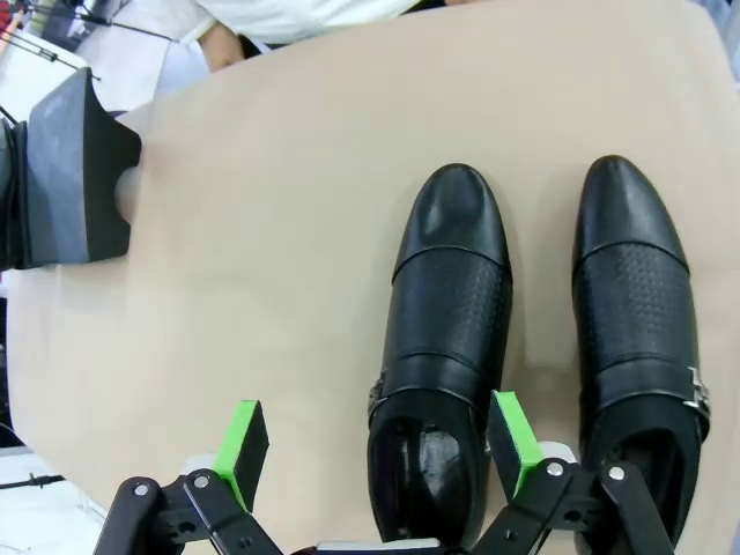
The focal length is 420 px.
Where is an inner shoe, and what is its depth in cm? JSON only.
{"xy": [445, 335], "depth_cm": 23.4}
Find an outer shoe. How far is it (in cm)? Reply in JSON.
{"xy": [636, 325], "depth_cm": 19.4}
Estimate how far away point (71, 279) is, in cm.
53.9
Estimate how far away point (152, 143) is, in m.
0.47
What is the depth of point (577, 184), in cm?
27.5
